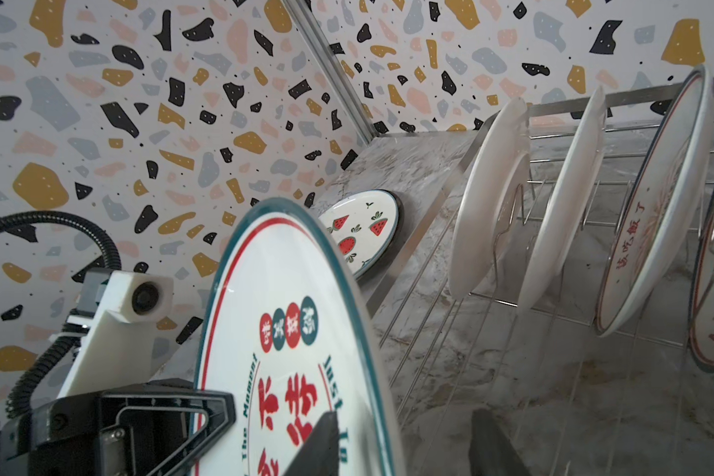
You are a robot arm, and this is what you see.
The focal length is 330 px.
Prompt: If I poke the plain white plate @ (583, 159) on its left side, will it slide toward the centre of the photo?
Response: no

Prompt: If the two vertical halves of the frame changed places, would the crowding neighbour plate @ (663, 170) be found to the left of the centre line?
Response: yes

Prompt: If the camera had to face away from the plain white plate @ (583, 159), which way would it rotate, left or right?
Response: left

